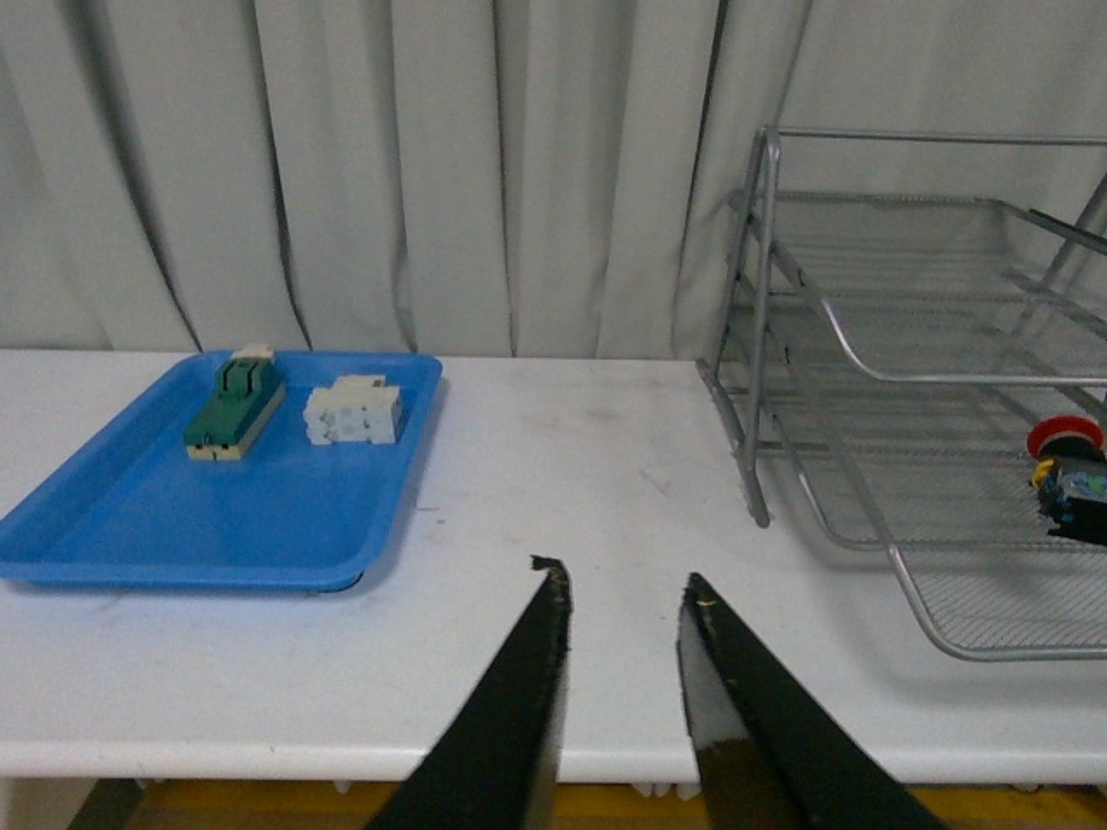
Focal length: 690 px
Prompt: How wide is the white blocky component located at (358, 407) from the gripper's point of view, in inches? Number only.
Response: 3.2

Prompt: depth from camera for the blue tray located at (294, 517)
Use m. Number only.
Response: 0.530

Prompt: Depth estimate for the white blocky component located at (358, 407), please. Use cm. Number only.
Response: 60.4

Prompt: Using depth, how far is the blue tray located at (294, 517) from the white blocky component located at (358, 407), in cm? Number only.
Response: 11.8

